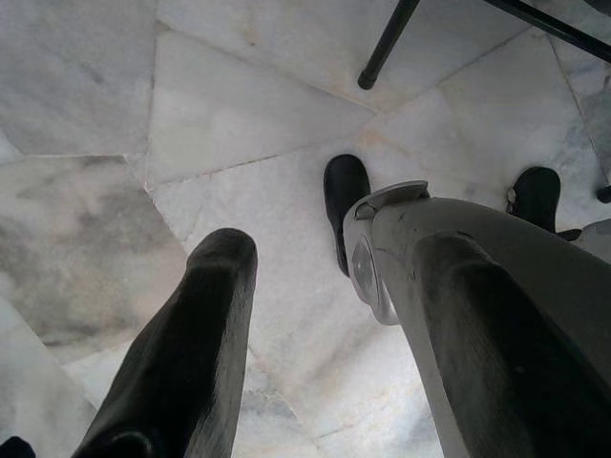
> In terms of distance to the camera, which is greater: the surface at x=174, y=297 or the surface at x=515, y=71?
the surface at x=515, y=71
> Tell me which of the surface at x=20, y=353 and the surface at x=28, y=84 is more distant from the lens.
the surface at x=20, y=353
> Distance between the surface at x=174, y=297 and the surface at x=77, y=233 please
Report lengths in centimetres.
~64.8 cm
